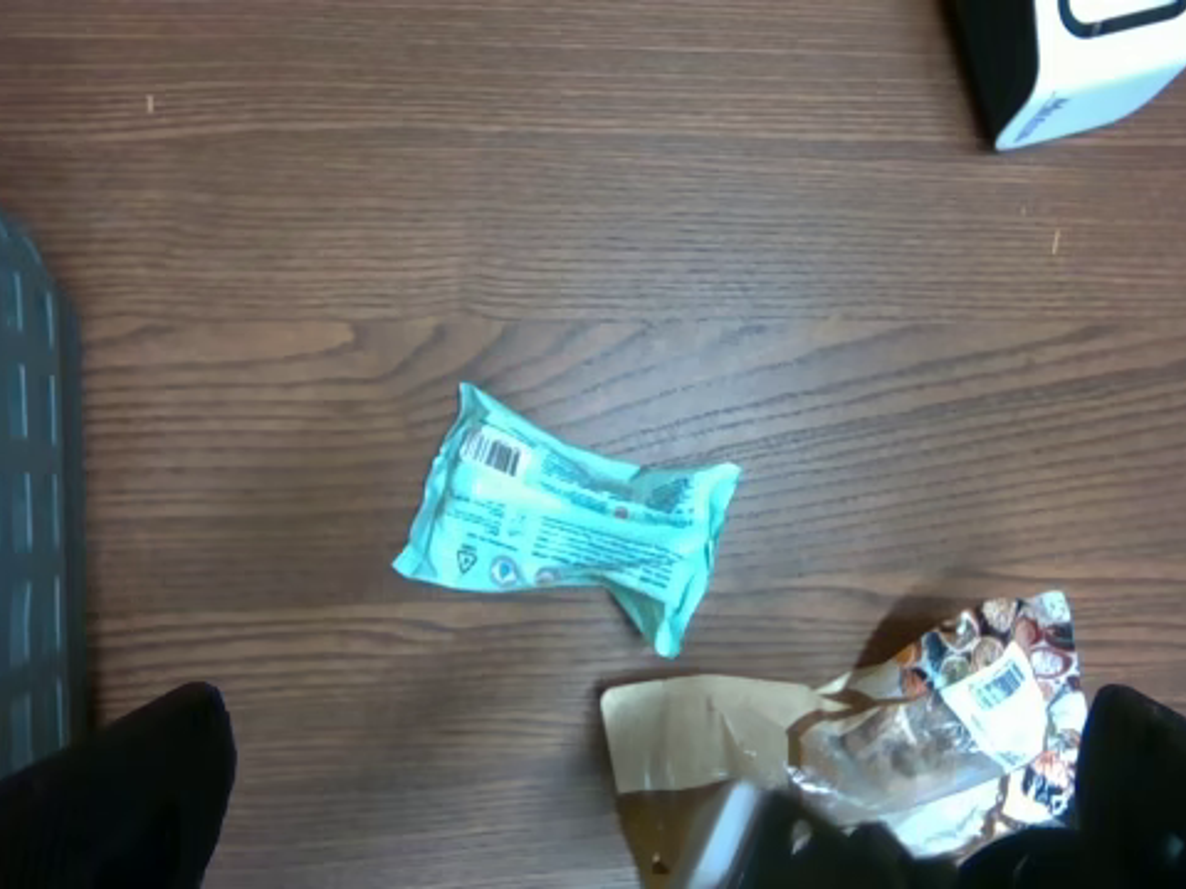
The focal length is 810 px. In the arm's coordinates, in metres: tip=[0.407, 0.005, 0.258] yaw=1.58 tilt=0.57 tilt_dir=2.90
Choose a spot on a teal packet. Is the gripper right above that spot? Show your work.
Teal packet: at (544, 514)
Where the gripper would land: (547, 584)
Gap right in the image ≈ -0.002 m
Gap up in the image ≈ 0.029 m
Image right, in the arm's axes = (cos(yaw), sin(yaw)) = (cos(1.58), sin(1.58)) = (-0.009, 1.000)
Image up, in the arm's axes = (-sin(yaw), cos(yaw)) = (-1.000, -0.009)
Move = gap right × image right + gap up × image up = -0.002 × (-0.009, 1.000) + 0.029 × (-1.000, -0.009) = (-0.029, -0.002) m
New position = tip + move = (0.407, 0.005) + (-0.029, -0.002) = (0.378, 0.003) m
Length of the move = √((-0.029)² + (-0.002)²) = 0.029 m
Lined up (within 0.02 m)? 0.029 ≥ 0.02, so no
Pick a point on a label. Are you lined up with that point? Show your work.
Label: at (994, 700)
Where the gripper would land: (547, 584)
Gap right in the image ≈ 0.175 m
Gap up in the image ≈ -0.042 m
Image right, in the arm's axes = (cos(yaw), sin(yaw)) = (cos(1.58), sin(1.58)) = (-0.009, 1.000)
Image up, in the arm's axes = (-sin(yaw), cos(yaw)) = (-1.000, -0.009)
Move = gap right × image right + gap up × image up = 0.175 × (-0.009, 1.000) + (-0.042) × (-1.000, -0.009) = (0.040, 0.175) m
New position = tip + move = (0.407, 0.005) + (0.040, 0.175) = (0.447, 0.180) m
Length of the move = √(0.040² + 0.175²) = 0.180 m
Lined up (within 0.02 m)? 0.180 ≥ 0.02, so no
